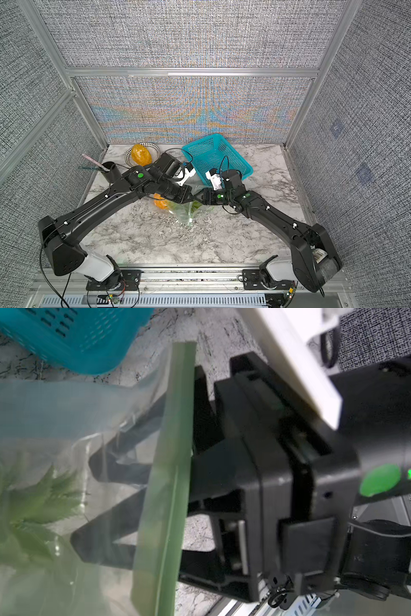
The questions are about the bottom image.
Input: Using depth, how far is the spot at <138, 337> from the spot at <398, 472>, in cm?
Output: About 28.9 cm.
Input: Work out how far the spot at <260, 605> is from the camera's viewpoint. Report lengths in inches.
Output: About 16.3 in.
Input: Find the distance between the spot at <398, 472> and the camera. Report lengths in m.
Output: About 0.130 m.
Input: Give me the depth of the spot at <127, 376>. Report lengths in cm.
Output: About 32.0 cm.
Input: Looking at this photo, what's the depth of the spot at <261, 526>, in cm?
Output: About 11.4 cm.
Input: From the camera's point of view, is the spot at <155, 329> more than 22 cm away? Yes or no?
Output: Yes.
